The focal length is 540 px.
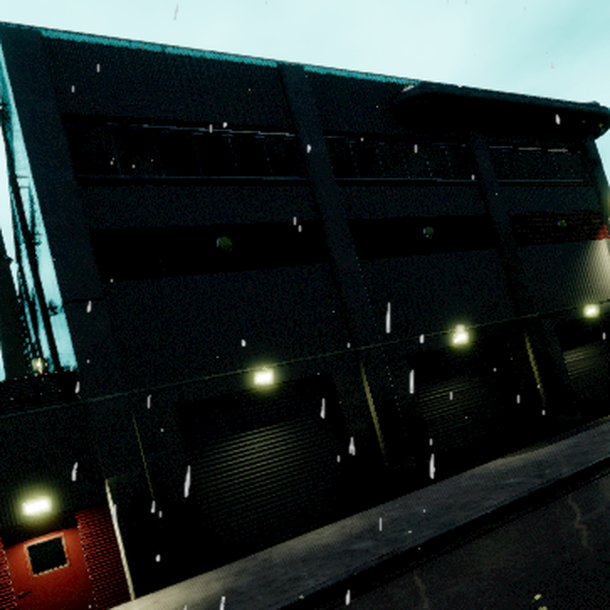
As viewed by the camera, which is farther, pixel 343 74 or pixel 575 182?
pixel 575 182

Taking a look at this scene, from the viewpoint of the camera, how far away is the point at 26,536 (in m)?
12.3

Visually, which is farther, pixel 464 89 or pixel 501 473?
pixel 464 89

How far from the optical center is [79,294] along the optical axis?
1428 cm

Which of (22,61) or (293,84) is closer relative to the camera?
(22,61)

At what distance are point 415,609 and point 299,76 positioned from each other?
17.4 meters

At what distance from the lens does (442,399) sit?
18.7 metres

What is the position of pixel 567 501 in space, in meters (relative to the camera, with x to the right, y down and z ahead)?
(5.90, 4.41, 11.05)

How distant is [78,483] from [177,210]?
790 cm

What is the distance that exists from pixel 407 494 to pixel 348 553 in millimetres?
5674

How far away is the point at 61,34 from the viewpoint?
16.5m

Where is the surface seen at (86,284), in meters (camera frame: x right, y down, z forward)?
(-5.43, -0.38, 14.43)

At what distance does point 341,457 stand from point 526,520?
22.4ft

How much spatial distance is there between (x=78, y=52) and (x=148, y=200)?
445 centimetres

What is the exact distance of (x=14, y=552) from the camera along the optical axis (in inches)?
476

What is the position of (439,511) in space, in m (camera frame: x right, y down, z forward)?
(3.36, 5.15, 12.49)

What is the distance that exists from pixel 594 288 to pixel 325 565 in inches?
771

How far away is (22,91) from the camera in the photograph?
1544cm

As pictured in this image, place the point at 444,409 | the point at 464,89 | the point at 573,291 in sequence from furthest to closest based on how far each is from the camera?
the point at 573,291
the point at 464,89
the point at 444,409

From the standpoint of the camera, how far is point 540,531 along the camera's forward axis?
9.49m

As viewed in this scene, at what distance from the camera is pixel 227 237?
661 inches

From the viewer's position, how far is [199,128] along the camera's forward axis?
1758cm

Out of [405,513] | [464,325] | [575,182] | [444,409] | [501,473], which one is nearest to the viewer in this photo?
[405,513]
